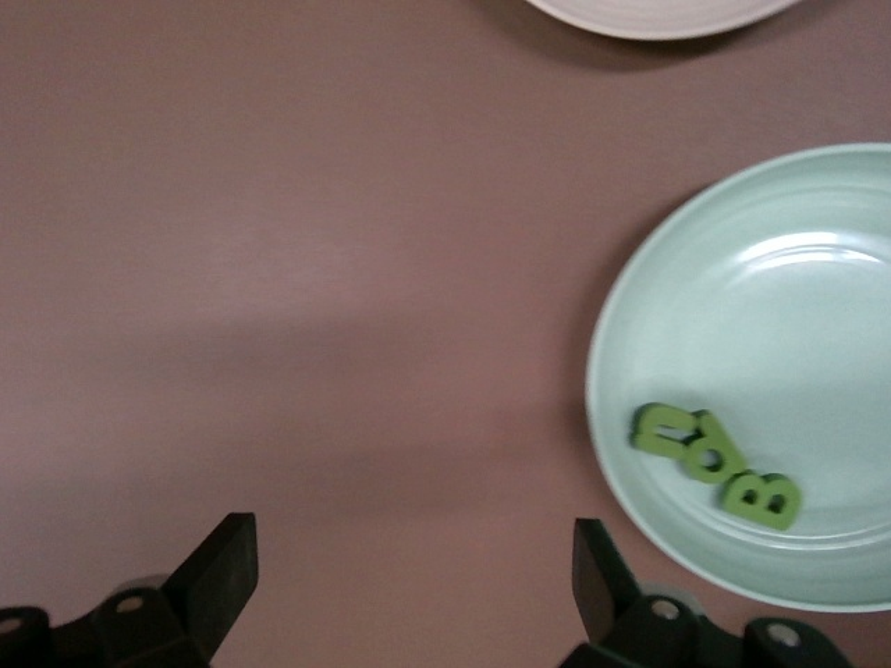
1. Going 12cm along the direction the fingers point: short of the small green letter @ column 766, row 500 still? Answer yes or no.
No
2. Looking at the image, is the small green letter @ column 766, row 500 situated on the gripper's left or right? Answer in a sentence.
The small green letter @ column 766, row 500 lies to the gripper's right.
